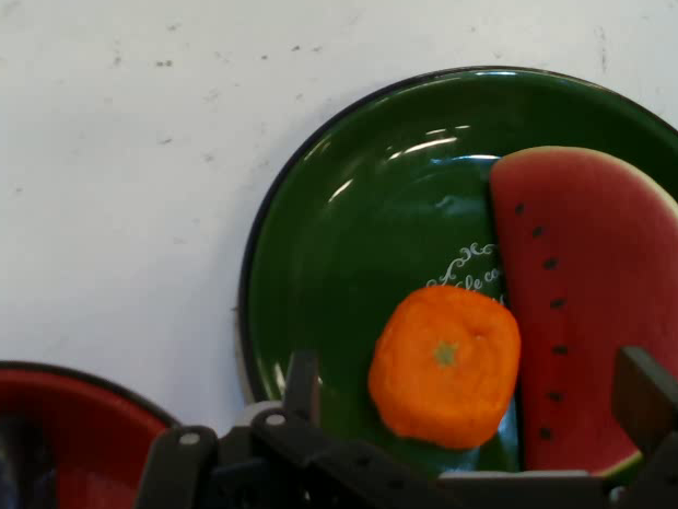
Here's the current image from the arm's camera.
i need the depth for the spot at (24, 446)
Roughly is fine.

10in

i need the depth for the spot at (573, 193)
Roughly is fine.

11in

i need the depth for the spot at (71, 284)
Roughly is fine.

12in

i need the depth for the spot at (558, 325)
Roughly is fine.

11in

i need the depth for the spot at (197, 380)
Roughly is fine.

12in

